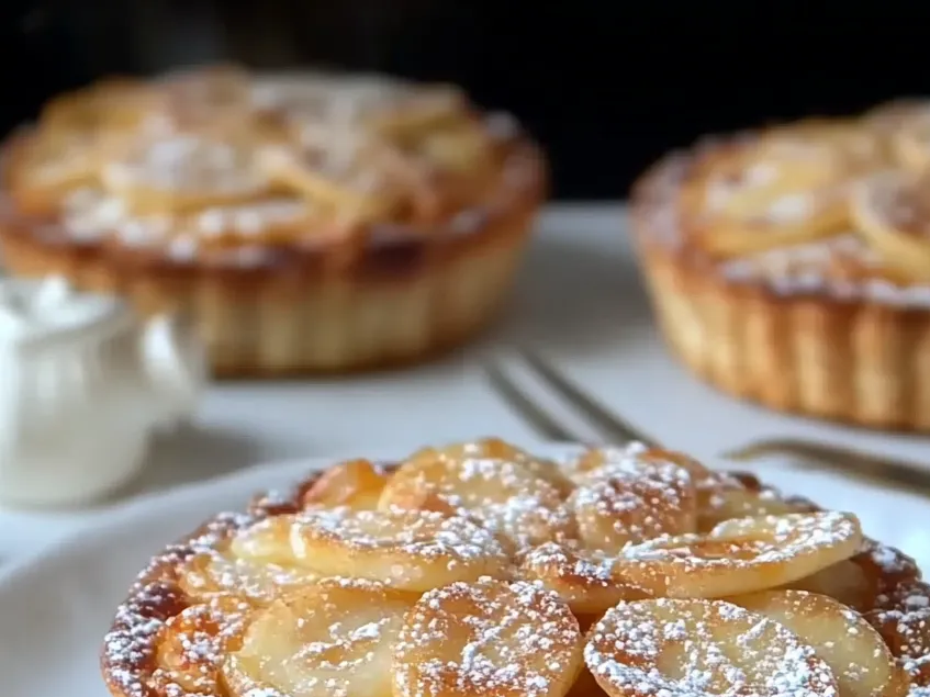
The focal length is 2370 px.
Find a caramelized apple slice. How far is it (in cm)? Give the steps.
Position in the image: (740, 554)
Edges: (618, 574), (861, 534)
Size in pixels = sqrt((861 - 618)**2 + (574 - 534)**2) = 246 px
Physical size ~ 3.4 cm
Distance from the camera = focal length * physical size / size in pixels = 2370 * 3.4 / 246 = 32.8 cm
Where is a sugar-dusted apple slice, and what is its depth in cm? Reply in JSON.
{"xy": [712, 674], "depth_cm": 30.5}
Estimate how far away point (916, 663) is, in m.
0.318
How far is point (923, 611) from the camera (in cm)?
33.0
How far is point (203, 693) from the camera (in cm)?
31.2
